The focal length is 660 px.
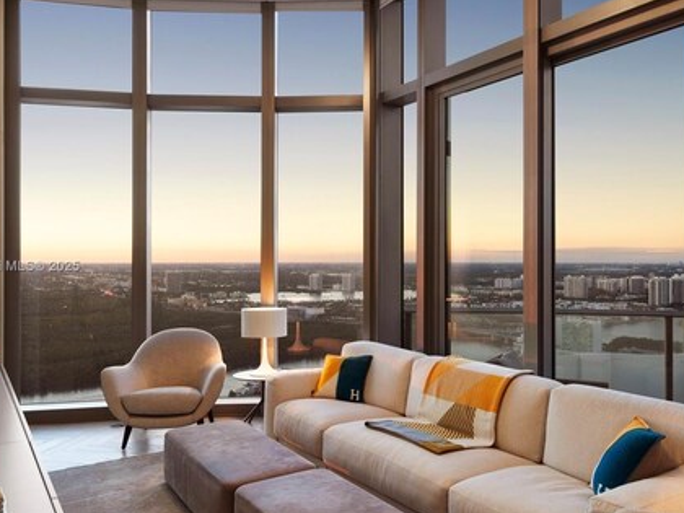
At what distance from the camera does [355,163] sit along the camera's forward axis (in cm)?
582

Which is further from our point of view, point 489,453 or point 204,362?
point 204,362

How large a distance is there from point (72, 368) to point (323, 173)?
2.67 m

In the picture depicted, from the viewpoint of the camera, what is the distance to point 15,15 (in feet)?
17.8

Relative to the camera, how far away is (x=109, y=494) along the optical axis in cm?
380

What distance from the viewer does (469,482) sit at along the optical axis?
111 inches

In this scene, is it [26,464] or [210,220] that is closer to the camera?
[26,464]

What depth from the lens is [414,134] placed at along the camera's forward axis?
5.41 m

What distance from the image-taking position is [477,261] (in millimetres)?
4703

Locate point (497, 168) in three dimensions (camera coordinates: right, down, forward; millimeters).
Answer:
(1093, -616, 4529)

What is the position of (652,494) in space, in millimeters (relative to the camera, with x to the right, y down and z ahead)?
(1082, 829, 2196)

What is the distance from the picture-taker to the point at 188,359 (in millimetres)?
5059

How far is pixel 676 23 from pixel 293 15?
3.47 metres

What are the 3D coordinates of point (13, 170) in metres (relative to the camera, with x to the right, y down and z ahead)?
(-2.57, -0.68, 5.39)

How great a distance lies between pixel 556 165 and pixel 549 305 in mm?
872

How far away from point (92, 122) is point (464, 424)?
407 centimetres

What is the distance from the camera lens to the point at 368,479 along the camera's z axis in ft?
11.0

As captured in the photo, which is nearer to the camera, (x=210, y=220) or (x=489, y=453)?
(x=489, y=453)

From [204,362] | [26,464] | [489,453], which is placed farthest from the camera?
[204,362]

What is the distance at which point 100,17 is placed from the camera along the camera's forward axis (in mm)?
5680

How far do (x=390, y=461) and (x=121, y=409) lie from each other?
2182 millimetres

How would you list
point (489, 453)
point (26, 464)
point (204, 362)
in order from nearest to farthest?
point (26, 464)
point (489, 453)
point (204, 362)

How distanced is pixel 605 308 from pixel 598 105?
1.19m
